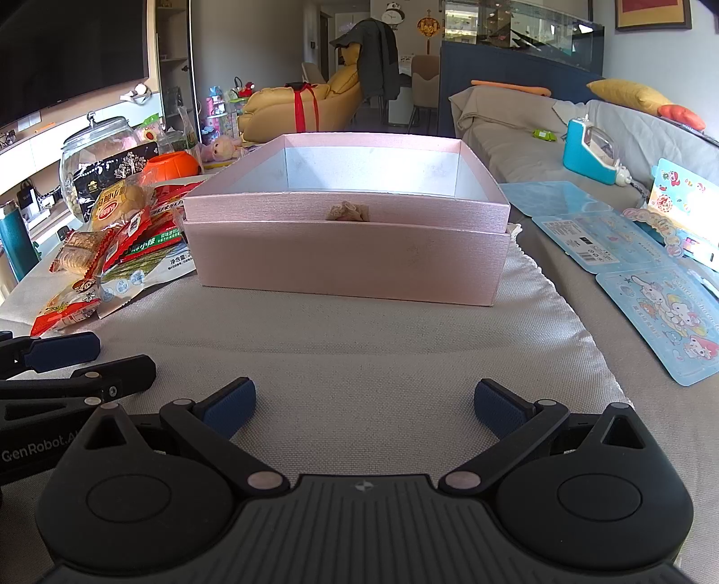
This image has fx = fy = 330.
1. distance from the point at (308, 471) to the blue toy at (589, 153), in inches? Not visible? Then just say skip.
39.1 inches
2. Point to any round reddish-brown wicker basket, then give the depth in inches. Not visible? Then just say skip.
skip
